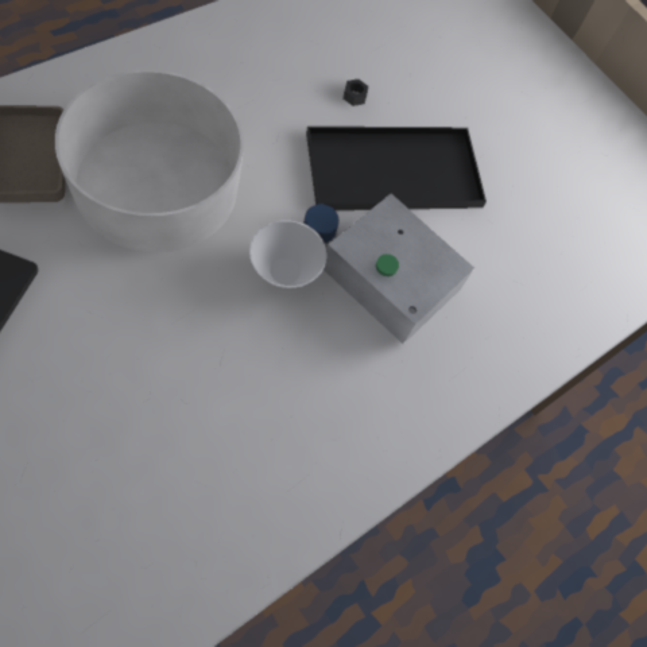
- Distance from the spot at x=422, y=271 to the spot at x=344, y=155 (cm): 22.4
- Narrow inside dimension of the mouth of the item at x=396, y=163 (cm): 12.0
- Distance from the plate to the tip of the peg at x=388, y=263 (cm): 0.7
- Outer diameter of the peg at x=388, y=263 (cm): 2.7
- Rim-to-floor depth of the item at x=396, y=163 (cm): 1.2
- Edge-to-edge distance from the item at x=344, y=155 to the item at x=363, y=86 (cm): 4.7
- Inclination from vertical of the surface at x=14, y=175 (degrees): 90
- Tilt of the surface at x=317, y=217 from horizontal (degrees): 0
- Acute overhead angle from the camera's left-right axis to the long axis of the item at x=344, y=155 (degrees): 7
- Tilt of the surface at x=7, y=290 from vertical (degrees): 90
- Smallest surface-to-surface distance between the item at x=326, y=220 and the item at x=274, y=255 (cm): 1.8
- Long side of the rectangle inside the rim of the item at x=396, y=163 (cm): 22.2
